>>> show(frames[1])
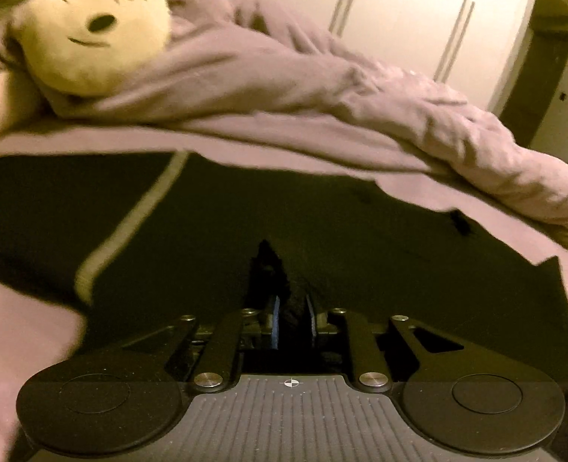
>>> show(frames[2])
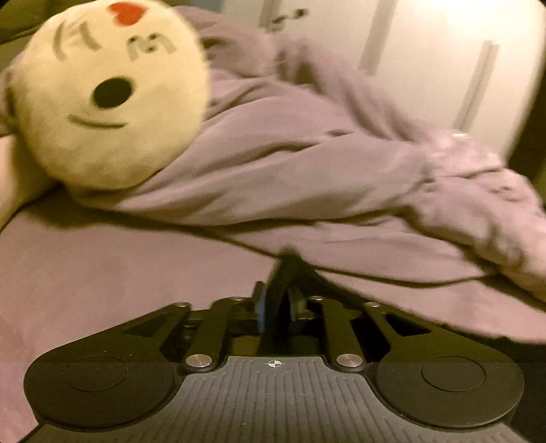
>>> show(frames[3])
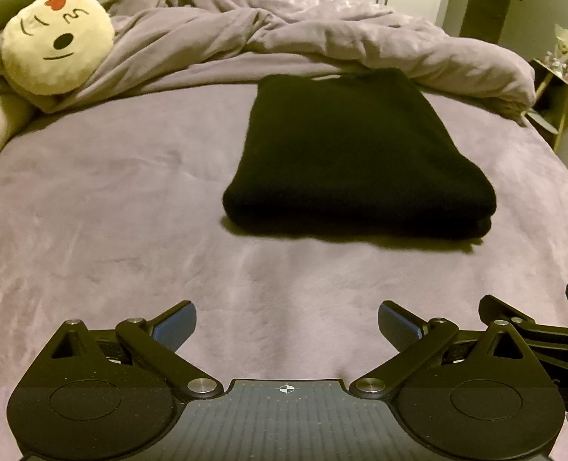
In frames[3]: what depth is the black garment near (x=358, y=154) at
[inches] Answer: The black garment near (x=358, y=154) sits about 10.0 inches away.
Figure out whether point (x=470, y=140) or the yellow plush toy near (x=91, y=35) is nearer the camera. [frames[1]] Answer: The closer one is the yellow plush toy near (x=91, y=35).
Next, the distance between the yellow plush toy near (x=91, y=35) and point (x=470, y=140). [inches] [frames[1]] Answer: 25.0 inches or so.
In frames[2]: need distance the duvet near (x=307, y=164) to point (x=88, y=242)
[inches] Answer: 11.0 inches or so.
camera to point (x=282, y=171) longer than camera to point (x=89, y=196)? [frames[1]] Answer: yes
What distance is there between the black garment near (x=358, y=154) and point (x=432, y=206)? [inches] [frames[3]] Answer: It's about 3.3 inches.
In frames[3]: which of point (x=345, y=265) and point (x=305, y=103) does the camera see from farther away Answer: Farther: point (x=305, y=103)
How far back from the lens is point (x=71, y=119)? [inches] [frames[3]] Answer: Somewhere near 16.4 inches.
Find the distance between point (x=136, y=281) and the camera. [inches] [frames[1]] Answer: I'd estimate 6.3 inches.
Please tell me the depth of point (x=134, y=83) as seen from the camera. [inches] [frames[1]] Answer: Looks like 13.0 inches.
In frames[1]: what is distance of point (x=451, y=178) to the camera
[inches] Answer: Approximately 18.5 inches.
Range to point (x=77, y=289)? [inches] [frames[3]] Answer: Depth: 8.2 inches.
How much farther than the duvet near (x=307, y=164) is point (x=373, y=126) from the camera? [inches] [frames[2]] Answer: Roughly 7.1 inches.
